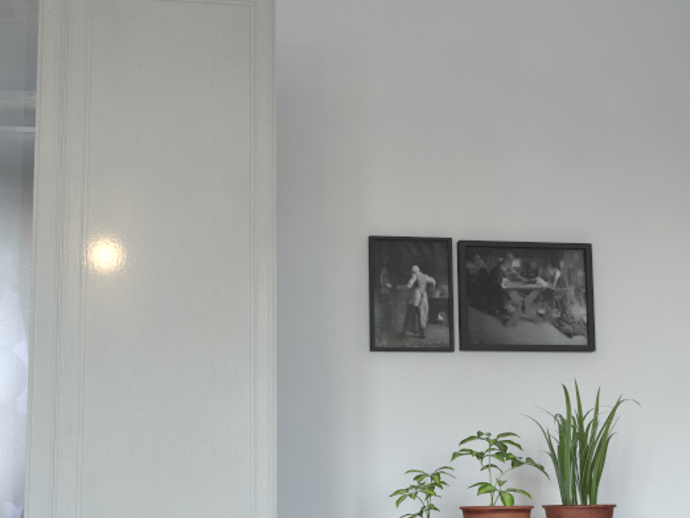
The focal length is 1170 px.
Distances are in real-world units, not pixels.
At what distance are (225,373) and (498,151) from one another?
4.50 ft

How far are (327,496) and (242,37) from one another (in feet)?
4.34

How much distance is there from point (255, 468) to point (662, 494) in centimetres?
148

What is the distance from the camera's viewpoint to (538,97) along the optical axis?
3.66 metres

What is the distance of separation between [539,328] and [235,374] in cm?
122

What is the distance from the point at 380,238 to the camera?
136 inches

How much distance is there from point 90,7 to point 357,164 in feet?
3.45

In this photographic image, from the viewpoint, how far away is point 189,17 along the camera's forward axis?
2.75 meters

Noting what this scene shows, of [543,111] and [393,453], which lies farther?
[543,111]

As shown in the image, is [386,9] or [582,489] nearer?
[582,489]

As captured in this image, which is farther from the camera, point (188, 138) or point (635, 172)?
point (635, 172)

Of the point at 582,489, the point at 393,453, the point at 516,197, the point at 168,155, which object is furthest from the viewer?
the point at 516,197

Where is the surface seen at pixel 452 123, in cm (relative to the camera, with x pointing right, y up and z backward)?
(33, 41, -360)

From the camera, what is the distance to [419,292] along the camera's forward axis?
346 cm

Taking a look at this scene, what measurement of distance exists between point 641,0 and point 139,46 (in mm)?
1802

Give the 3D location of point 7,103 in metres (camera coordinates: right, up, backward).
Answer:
(-1.55, 0.71, -5.47)

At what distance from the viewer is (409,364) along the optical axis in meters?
3.42

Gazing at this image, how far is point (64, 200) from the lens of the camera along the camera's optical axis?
2.62 metres

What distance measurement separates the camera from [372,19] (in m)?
3.62

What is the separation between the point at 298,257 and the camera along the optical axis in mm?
3438

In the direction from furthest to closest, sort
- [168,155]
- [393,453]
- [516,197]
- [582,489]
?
[516,197] > [393,453] > [582,489] > [168,155]

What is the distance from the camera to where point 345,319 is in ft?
11.2

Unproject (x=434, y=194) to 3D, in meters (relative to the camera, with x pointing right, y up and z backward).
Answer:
(0.27, 0.19, -3.54)
